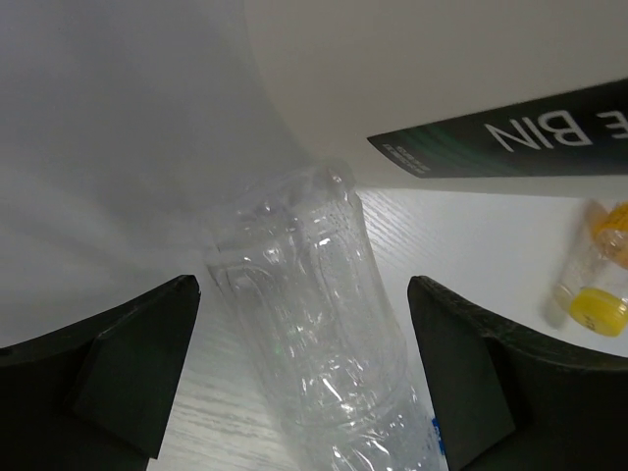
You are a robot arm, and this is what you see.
> my fingertips and the narrow black label: how far apart?
(A) 0.30 meters
(B) 0.17 meters
(C) 0.52 meters
(D) 0.10 meters
(D) 0.10 meters
